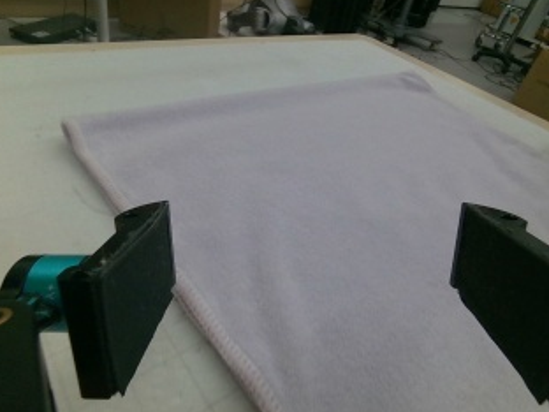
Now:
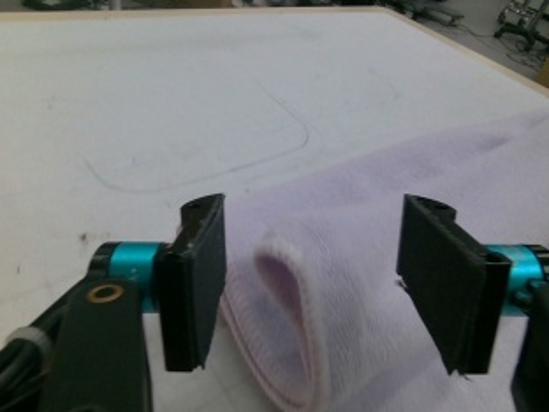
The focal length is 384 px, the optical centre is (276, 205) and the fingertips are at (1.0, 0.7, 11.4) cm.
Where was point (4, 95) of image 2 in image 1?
out of view
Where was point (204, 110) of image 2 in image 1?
[189, 134]
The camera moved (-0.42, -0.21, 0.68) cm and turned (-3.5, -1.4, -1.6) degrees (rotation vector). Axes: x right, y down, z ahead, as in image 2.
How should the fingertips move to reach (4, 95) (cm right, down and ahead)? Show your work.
In image 1: out of view, so can't triangulate
Estimated depth: about 23.2 cm
Right of the camera: about -16.7 cm
Down from the camera: about -6.7 cm
From the fingertips = (right, down, depth) - fingertips = (-16.7, -6.7, 23.2) - (1.0, 0.7, 11.4) = (-17.7, -7.4, 11.8) cm
Between the fingers? no
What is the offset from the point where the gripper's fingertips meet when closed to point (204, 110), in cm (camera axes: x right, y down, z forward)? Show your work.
In image 1: (189, 134)
Lens distortion: small
Corrected for the turn = (189, 134) rotated by (3.5, 1.4, 1.6) degrees = (200, 108)
Parallax in x = 200 - 204 = -4 px, too small to triangulate
Estimated depth: about 26.5 cm
Right of the camera = (x - centre x) * depth / focal length = (204 - 276) * 26.5 / 384 = -5.0 cm
Down from the camera = (y - centre y) * depth / focal length = (110 - 205) * 26.5 / 384 = -6.6 cm
From the fingertips = (right, down, depth) - fingertips = (-5.0, -6.6, 26.5) - (1.0, 0.7, 11.4) = (-6.0, -7.3, 15.1) cm
Between the fingers? no
